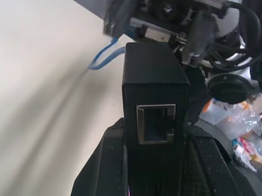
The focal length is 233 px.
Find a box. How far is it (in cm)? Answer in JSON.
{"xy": [154, 136], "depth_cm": 7.7}
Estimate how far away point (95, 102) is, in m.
0.314
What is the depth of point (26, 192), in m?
0.181
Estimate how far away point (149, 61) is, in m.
0.089
